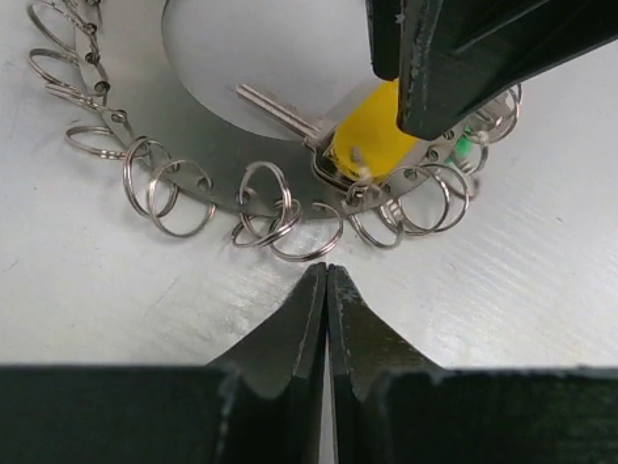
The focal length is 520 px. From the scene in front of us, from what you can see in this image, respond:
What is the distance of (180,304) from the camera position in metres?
0.14

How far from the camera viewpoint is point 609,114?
0.676 ft

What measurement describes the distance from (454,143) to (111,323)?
4.89 inches

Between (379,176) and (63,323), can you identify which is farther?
(379,176)

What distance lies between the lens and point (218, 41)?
178 millimetres

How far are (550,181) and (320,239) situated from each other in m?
0.09

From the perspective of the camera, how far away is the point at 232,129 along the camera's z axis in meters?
0.17

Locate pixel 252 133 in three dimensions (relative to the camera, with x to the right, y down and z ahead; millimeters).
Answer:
(-19, -32, 166)

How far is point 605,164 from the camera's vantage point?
0.643 feet

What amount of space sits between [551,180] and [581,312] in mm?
49

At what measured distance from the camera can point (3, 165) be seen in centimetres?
14.8

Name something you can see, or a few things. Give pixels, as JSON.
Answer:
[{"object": "keyring", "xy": [151, 64]}]

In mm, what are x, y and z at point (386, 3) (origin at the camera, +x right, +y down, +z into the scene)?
(19, -58, 129)

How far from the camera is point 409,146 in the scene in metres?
0.17

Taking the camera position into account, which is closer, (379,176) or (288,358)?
(288,358)

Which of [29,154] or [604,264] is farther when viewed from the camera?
[604,264]

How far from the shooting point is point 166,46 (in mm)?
173

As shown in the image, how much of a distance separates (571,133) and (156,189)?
157 millimetres
